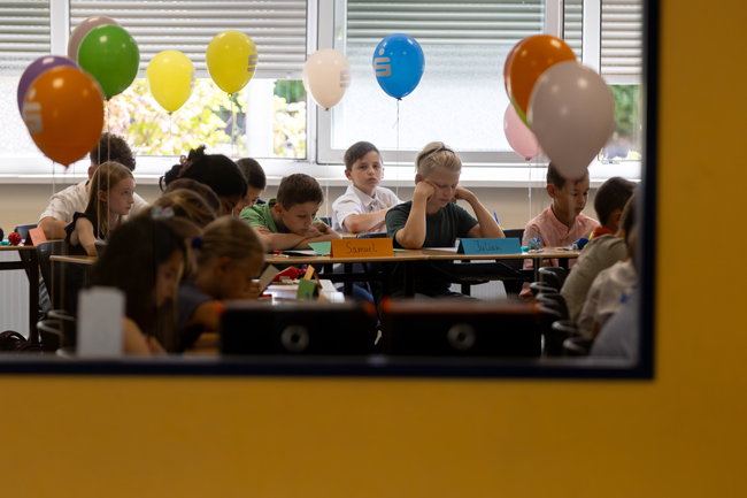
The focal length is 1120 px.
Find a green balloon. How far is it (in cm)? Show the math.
Position in the image: (109, 58)
Opposite edges: (97, 27), (123, 91)
Span in pixels = √((123 − 97)² + (91 − 27)²) = 69 px
Real span ≈ 28.5 cm
Distance = focal length × real span ÷ span in pixels = 1120 × 28.5 ÷ 69 = 462.6 cm
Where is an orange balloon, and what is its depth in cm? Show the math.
Position in the image: (64, 114)
Opposite edges: (61, 66), (67, 166)
Span in pixels = √((67 − 61)² + (166 − 66)²) = 100 px
Real span ≈ 32.5 cm
Distance = focal length × real span ÷ span in pixels = 1120 × 32.5 ÷ 100 = 364.0 cm
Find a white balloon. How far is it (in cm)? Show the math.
Position in the image: (571, 116)
Opposite edges: (568, 61), (575, 177)
Span in pixels = √((575 − 568)² + (177 − 61)²) = 116 px
Real span ≈ 31.8 cm
Distance = focal length × real span ÷ span in pixels = 1120 × 31.8 ÷ 116 = 307.0 cm
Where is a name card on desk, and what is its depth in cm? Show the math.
Position in the image: (490, 246)
Opposite edges: (459, 246), (521, 246)
Span in pixels = 521 − 459 = 62 px
Real span ≈ 27.0 cm
Distance = focal length × real span ÷ span in pixels = 1120 × 27.0 ÷ 62 = 487.7 cm
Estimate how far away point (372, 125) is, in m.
6.766
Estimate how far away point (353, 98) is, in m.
6.766
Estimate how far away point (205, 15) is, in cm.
663.5
